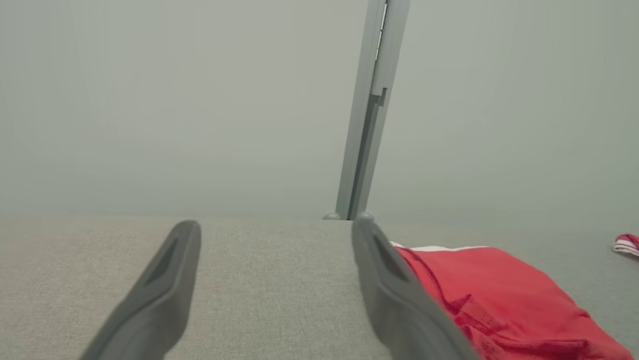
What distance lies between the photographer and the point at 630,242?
0.52 m

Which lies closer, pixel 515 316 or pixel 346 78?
pixel 515 316

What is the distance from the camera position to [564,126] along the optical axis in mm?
837

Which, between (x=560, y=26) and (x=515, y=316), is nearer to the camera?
(x=515, y=316)

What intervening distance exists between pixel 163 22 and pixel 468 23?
1.763 ft

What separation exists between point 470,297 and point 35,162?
0.74 meters

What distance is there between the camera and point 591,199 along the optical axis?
0.92m

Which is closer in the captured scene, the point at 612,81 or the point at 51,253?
the point at 51,253

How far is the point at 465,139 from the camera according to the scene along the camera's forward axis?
2.667ft

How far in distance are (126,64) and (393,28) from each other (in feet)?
1.55

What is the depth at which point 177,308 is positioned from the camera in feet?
0.25

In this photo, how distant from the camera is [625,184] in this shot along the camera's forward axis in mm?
917

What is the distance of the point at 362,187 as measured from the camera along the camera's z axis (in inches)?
32.24

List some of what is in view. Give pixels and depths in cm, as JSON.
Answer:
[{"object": "folded red garment", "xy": [524, 330], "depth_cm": 25.6}]

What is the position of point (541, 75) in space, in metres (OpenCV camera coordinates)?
(0.432, -0.203, 0.788)

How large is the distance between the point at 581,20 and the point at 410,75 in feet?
1.10

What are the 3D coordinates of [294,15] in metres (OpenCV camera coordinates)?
(-0.042, -0.278, 0.664)

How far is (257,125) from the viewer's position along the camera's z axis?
2.347ft
